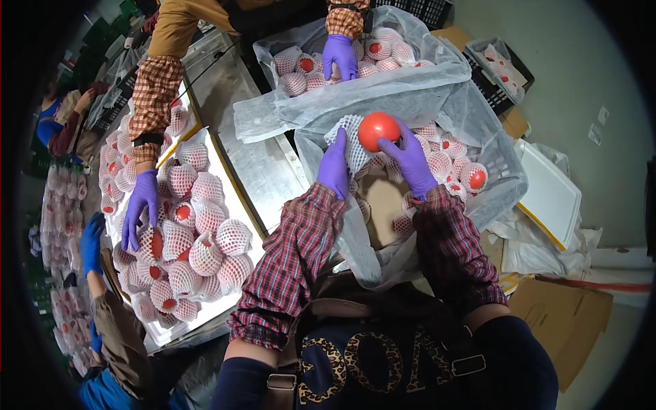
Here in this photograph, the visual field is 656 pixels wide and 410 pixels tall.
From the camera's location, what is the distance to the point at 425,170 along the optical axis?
325 mm

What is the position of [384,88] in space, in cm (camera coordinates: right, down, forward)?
(8.5, -23.8, 36.0)

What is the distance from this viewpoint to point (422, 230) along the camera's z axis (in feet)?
1.094

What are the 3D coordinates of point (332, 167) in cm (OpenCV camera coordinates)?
(-1.4, -6.3, 31.6)

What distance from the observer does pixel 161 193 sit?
376 millimetres

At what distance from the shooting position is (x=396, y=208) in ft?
2.116

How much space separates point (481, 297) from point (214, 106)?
0.831m

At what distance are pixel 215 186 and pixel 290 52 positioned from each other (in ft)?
1.380

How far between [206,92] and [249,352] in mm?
780

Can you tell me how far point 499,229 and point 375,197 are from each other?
118.7cm

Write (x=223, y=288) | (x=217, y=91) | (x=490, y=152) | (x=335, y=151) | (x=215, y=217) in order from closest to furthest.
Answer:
1. (x=335, y=151)
2. (x=223, y=288)
3. (x=215, y=217)
4. (x=490, y=152)
5. (x=217, y=91)

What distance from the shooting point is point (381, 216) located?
63.2 cm

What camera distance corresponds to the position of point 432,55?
463 mm

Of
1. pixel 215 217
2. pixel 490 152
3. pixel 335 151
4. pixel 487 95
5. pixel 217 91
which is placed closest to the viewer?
pixel 335 151

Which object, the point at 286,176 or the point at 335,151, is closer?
the point at 335,151

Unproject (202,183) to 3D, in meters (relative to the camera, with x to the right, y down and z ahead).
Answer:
(-0.318, -0.058, 0.399)

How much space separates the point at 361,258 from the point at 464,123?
1.518ft

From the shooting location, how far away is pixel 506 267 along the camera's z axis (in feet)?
4.277

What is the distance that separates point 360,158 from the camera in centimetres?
38.8

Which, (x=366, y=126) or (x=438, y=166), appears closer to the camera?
(x=366, y=126)

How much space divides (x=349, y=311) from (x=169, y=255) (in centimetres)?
37.1

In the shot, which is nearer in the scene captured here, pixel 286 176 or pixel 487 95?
pixel 286 176

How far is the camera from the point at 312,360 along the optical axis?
0.583 feet
